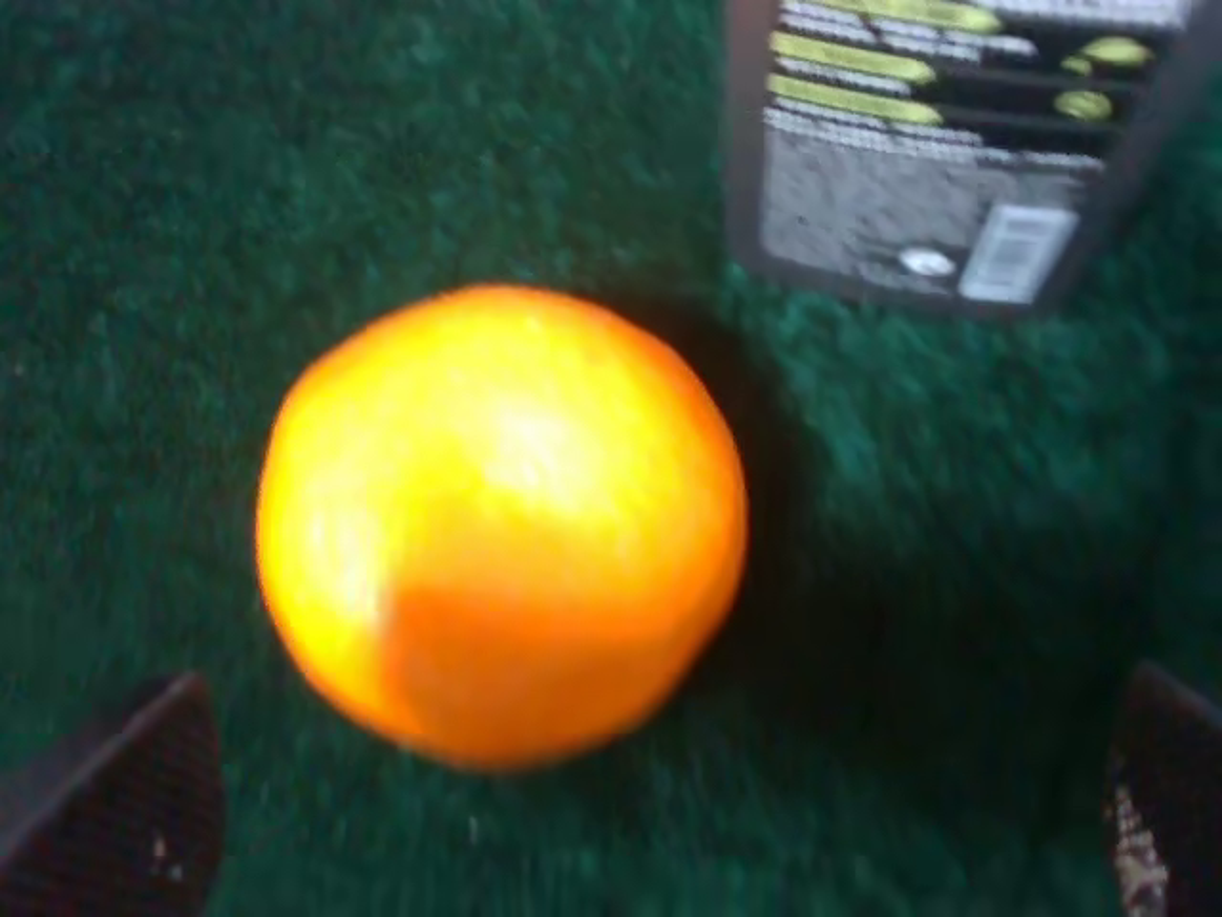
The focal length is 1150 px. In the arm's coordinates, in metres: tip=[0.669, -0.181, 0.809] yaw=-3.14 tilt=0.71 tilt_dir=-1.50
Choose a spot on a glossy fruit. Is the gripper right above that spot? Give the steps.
Glossy fruit: at (503, 520)
Spot straight below the gripper: (668, 779)
Gap right in the picture ≈ -0.021 m
Gap up in the picture ≈ 0.033 m
Picture right, in the arm's axes = (cos(yaw), sin(yaw)) = (cos(-3.14), sin(-3.14)) = (-1.000, -0.002)
Picture up, in the arm's axes = (-sin(yaw), cos(yaw)) = (0.002, -1.000)
Move = gap right × picture right + gap up × picture up = -0.021 × (-1.000, -0.002) + 0.033 × (0.002, -1.000) = (0.021, -0.033) m
Goal = tip + move = (0.669, -0.181) + (0.021, -0.033) = (0.690, -0.214) m
Distance to move = √(0.021² + (-0.033)²) = 0.039 m
Lined up (within 0.02 m)? 0.039 ≥ 0.02, so no
